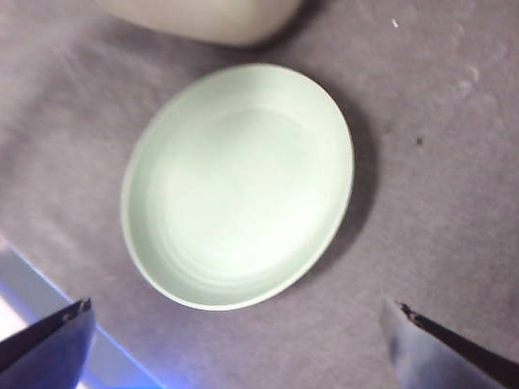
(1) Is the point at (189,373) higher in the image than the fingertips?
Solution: no
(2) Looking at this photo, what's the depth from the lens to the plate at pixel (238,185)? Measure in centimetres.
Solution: 35.0 centimeters
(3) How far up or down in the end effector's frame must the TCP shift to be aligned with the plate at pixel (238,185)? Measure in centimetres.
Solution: 2.3 centimeters down
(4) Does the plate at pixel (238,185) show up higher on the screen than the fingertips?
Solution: yes
